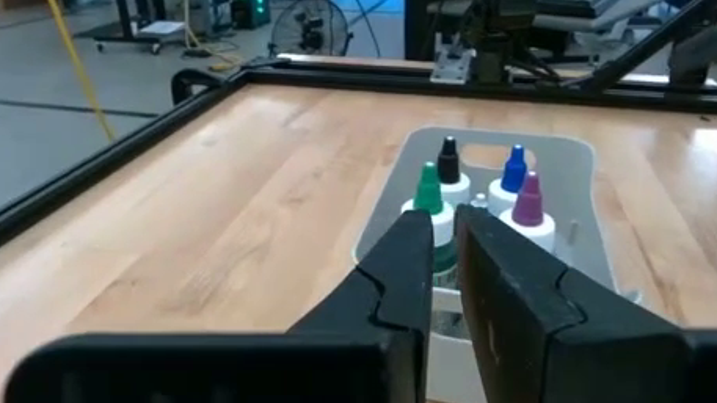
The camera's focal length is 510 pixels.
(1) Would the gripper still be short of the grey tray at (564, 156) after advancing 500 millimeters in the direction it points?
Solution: nope
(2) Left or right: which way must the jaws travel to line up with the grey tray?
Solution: right
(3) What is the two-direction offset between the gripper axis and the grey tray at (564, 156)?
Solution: right by 119 millimeters / down by 94 millimeters
